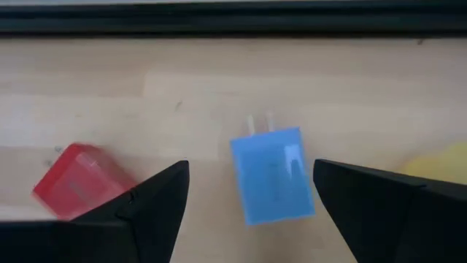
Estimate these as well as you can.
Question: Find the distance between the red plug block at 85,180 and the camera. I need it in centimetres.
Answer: 16.2

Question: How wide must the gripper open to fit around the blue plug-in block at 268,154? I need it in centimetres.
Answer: 4.3

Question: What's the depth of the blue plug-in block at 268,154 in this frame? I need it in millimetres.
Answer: 149

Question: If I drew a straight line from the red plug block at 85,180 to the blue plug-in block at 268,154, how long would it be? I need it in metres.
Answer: 0.126

